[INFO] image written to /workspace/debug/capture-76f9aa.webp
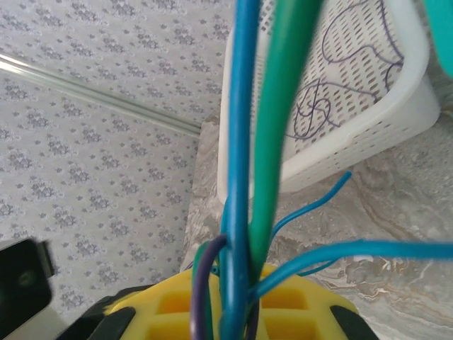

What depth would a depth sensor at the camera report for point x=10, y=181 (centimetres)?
approximately 63.6 cm
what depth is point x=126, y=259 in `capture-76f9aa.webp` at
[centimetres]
approximately 70.7 cm
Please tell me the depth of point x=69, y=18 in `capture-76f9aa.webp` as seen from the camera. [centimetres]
approximately 57.2 cm
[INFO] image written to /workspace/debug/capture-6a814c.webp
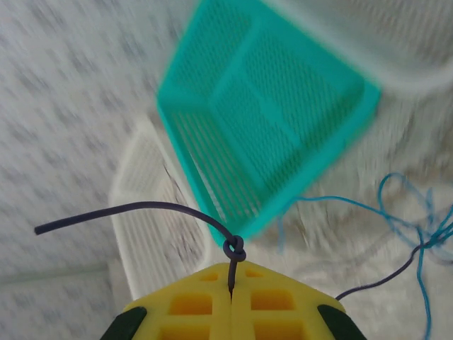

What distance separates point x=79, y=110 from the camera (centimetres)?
approximately 53.1 cm
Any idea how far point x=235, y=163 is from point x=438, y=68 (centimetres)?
approximately 29.1 cm
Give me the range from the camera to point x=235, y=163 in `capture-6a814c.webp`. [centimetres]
approximately 46.7 cm
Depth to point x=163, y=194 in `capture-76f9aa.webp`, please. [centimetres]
approximately 80.7 cm
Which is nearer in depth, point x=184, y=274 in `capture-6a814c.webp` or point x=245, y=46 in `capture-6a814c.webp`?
point x=245, y=46 in `capture-6a814c.webp`
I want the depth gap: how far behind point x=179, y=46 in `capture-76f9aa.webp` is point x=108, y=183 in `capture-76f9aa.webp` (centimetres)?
approximately 12.6 cm
